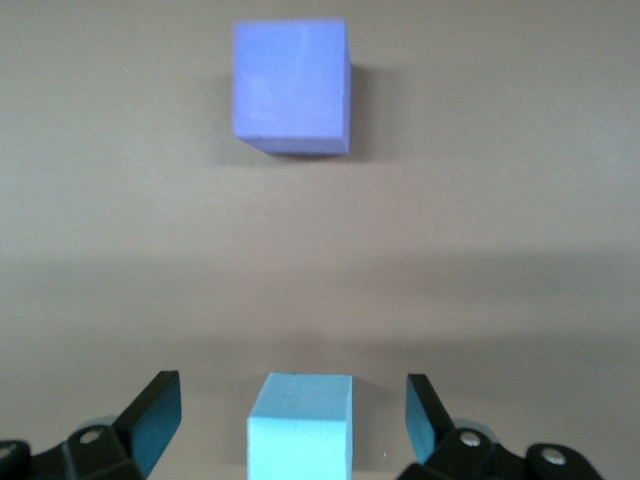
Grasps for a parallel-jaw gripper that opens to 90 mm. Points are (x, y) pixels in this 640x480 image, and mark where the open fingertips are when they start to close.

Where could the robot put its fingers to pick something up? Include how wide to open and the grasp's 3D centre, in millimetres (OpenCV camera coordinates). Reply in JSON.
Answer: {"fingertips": [[229, 96], [366, 96]], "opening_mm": 83, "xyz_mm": [-15, -87, 231]}

